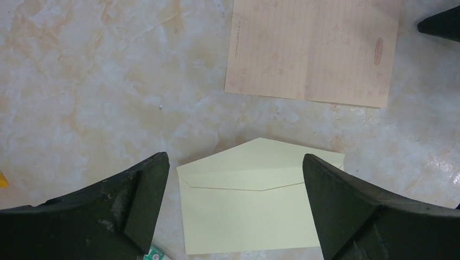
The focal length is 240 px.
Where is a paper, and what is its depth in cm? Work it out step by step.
Location: (312, 49)
Edges: (230, 38), (393, 54)
Apparent span = sqrt((393 - 230)^2 + (54 - 38)^2) = 164 px
Actual span ≈ 21.3 cm
Depth = focal length * actual span / apparent span = 240 * 21.3 / 164 = 31.2 cm
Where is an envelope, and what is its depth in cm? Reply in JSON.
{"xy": [246, 212], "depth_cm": 31.5}
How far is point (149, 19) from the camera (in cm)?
31.0
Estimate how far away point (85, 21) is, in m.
0.313
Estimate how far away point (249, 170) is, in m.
0.313
